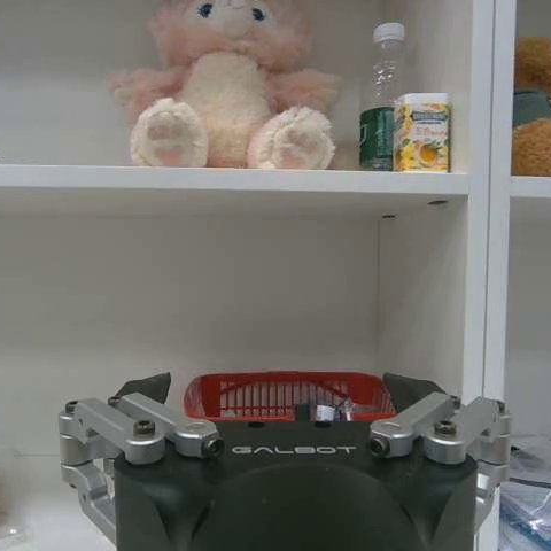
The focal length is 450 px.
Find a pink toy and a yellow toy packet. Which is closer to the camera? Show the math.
Pink toy: pixel (230, 103), depth ≈ 46.3 cm
Yellow toy packet: pixel (420, 114), depth ≈ 41.2 cm
Compare the depths: 41.2 < 46.3
Closer: yellow toy packet
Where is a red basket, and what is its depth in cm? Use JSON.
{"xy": [230, 396], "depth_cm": 60.9}
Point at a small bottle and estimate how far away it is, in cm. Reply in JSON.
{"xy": [382, 91], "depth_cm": 47.4}
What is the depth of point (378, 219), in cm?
62.1
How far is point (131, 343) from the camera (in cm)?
61.2
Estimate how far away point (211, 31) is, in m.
0.48
